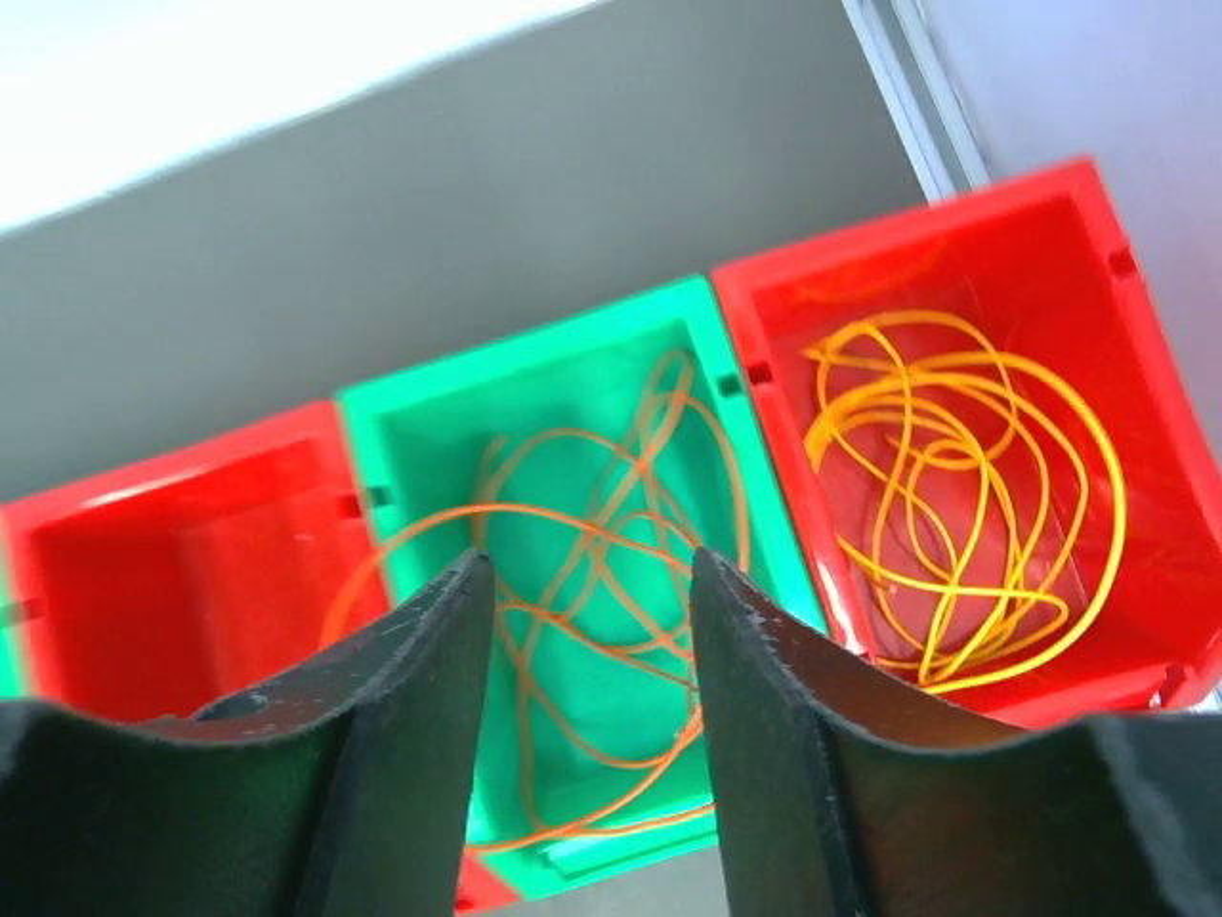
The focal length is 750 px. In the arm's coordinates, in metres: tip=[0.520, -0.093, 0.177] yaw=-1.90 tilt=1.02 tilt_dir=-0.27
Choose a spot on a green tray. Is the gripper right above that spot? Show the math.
Green tray: pixel (422, 421)
Spot straight below the gripper: (635, 571)
Offset right in the picture ≈ -0.068 m
Offset up in the picture ≈ 0.049 m
Picture right, in the arm's axes = (cos(yaw), sin(yaw)) = (cos(-1.90), sin(-1.90)) = (-0.323, -0.946)
Picture up, in the arm's axes = (-sin(yaw), cos(yaw)) = (0.946, -0.323)
Move = offset right × picture right + offset up × picture up = -0.068 × (-0.323, -0.946) + 0.049 × (0.946, -0.323) = (0.068, 0.049) m
Goal = tip + move = (0.520, -0.093) + (0.068, 0.049) = (0.588, -0.044) m
Distance to move = √(0.068² + 0.049²) = 0.084 m
Lined up (within 0.02 m)? 0.084 ≥ 0.02, so no
